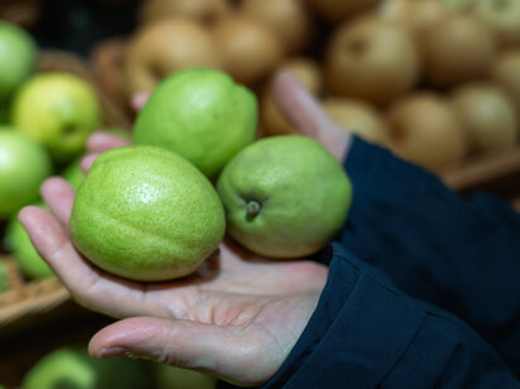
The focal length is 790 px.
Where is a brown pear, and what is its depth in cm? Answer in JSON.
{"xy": [371, 60], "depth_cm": 68.1}
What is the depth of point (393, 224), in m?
0.495
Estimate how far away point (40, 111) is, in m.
0.570
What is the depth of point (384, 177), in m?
0.507
